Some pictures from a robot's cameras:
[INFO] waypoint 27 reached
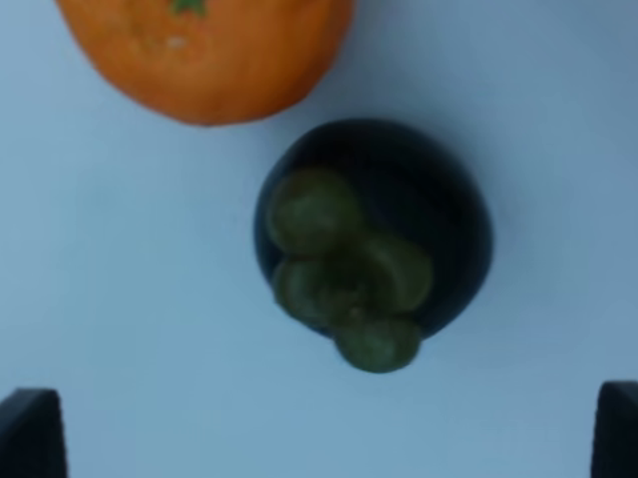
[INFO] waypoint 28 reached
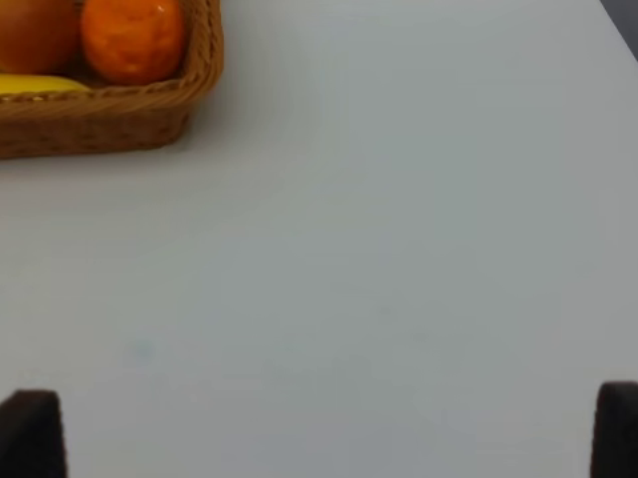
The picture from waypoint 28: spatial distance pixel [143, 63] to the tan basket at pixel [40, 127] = 8.1 centimeters.
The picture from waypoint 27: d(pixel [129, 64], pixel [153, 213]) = 7.3 centimeters.
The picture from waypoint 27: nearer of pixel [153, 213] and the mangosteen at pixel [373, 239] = The mangosteen at pixel [373, 239].
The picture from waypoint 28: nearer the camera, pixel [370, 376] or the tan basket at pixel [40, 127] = Pixel [370, 376].
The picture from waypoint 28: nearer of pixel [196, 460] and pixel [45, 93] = Pixel [196, 460].
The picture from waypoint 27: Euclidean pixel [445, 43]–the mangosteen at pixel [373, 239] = 7.2 centimeters.
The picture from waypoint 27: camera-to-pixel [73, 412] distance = 27.0 centimeters.
